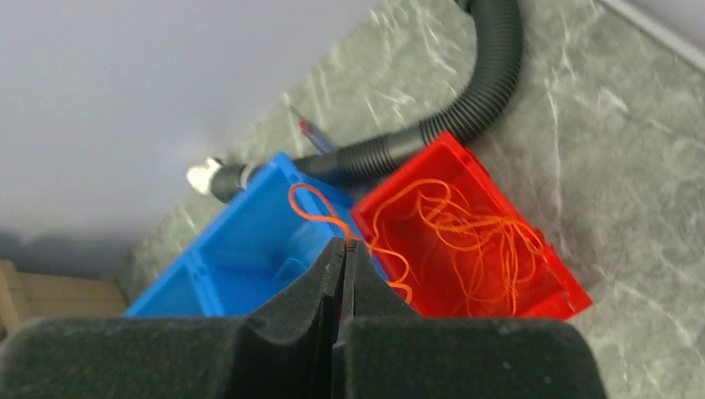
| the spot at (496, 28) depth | 39.7 cm |
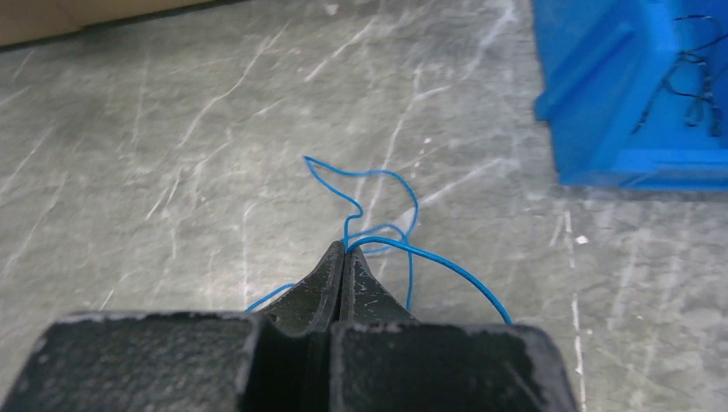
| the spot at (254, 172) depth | 26.0 cm |
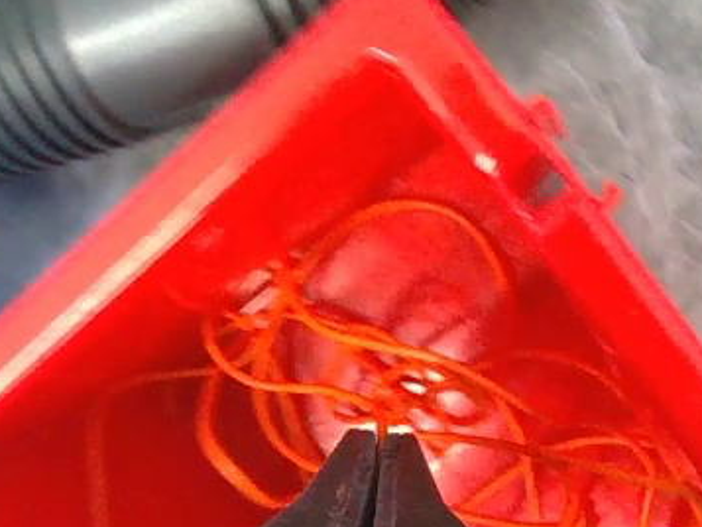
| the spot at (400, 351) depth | 17.8 cm |
